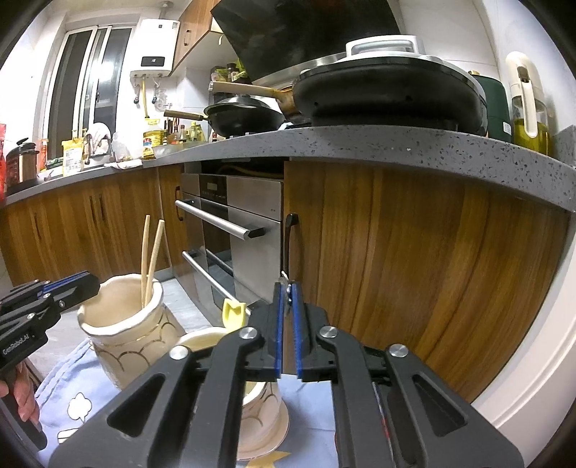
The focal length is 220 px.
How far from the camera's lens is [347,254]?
315 mm

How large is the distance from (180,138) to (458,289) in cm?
160.7

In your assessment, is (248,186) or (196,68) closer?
(248,186)

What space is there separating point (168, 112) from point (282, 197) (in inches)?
28.75

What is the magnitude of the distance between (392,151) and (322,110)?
0.108 m

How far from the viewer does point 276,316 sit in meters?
0.093

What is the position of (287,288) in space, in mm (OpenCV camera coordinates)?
(1, 29, 120)

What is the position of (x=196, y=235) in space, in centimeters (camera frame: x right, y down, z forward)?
(-33.4, -0.2, 78.3)

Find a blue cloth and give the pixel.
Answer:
(72, 388)

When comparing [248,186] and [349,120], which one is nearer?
[349,120]

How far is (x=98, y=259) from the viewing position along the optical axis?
0.939 meters

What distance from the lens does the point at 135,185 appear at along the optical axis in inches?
40.21

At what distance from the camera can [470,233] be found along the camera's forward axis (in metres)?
0.179

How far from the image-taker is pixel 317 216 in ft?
1.121

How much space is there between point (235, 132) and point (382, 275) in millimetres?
868

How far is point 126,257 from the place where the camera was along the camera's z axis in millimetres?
1073

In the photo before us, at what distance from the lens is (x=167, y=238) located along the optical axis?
1.199m

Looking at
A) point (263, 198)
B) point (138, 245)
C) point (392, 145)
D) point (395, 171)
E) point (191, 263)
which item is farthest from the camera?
point (138, 245)
